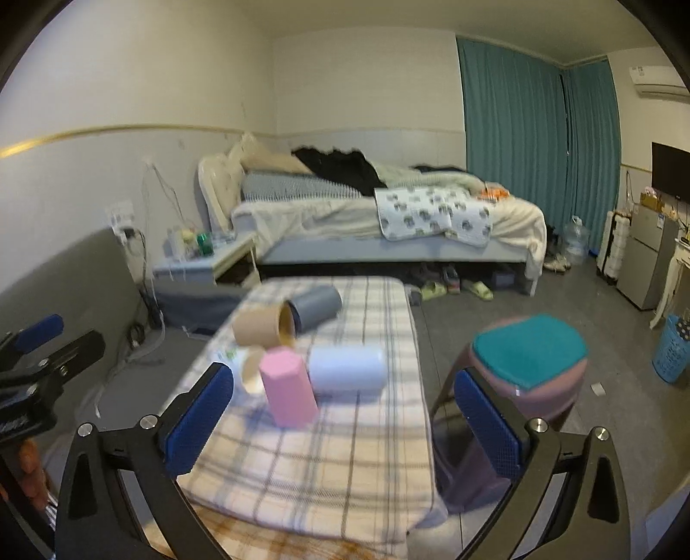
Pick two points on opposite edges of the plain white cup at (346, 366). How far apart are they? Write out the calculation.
Physical span: about 6.6 cm
Edges: (346, 344), (348, 393)
Apparent span = sqrt((348 - 346)^2 + (393 - 344)^2) = 49 px
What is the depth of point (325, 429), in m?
0.309
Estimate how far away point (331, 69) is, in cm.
215.7
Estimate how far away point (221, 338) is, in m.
0.495
